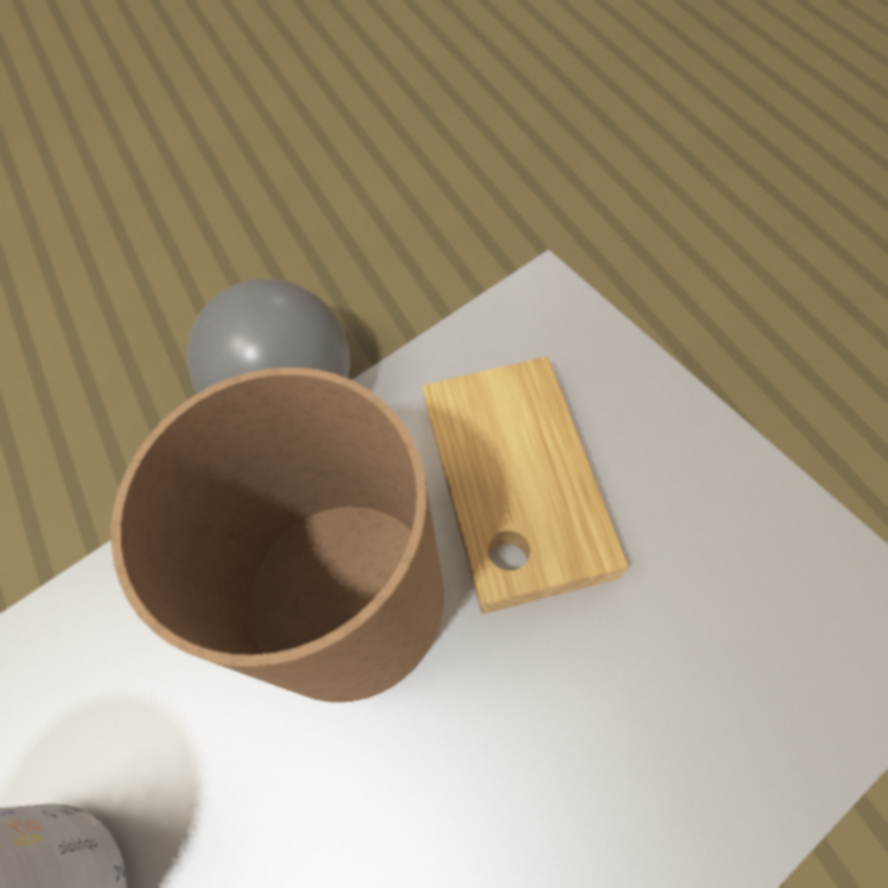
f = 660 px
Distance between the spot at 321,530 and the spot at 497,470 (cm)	7.8
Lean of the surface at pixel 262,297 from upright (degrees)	74
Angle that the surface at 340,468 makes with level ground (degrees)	90
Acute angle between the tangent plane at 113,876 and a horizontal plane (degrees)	90
